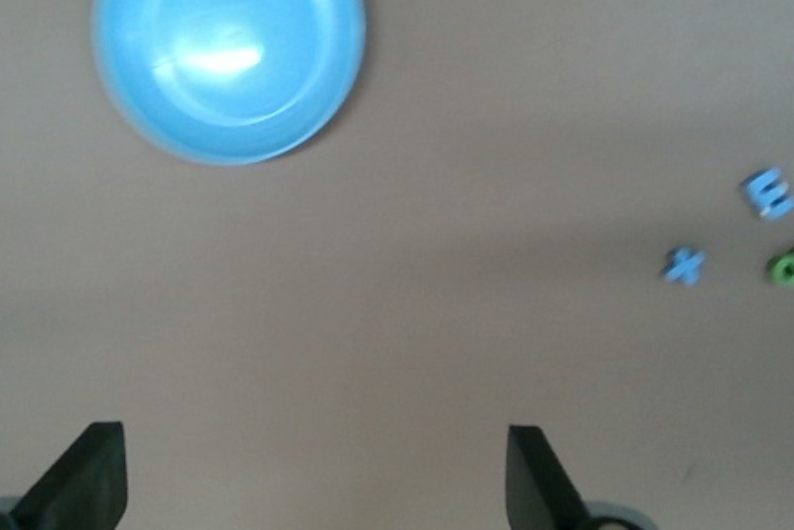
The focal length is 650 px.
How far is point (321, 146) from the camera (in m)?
0.520
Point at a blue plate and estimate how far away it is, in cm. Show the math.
Location: (229, 17)
Opposite edges: (94, 26), (363, 26)
Apparent size = 363 − 94 = 269 px
Real size ≈ 20.3 cm
Distance = focal length × real size / apparent size = 650 × 20.3 / 269 = 49.1 cm
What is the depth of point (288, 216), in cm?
53.1
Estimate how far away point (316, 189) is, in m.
0.526
